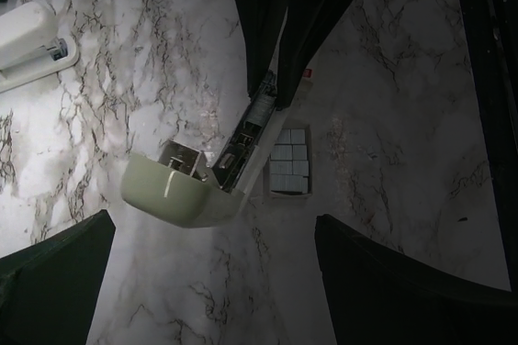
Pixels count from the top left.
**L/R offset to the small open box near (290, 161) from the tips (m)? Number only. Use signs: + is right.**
0.052

